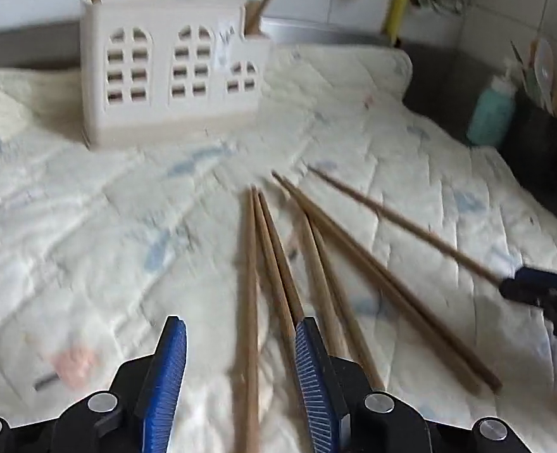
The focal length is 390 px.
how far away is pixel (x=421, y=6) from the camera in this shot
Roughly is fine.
55 cm.
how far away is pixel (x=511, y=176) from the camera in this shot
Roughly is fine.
47 cm.
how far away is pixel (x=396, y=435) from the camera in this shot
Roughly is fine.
7 cm.
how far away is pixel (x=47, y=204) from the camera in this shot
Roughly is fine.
26 cm.
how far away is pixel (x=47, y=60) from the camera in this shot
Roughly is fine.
34 cm.
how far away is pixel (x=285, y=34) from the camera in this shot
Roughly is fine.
47 cm.
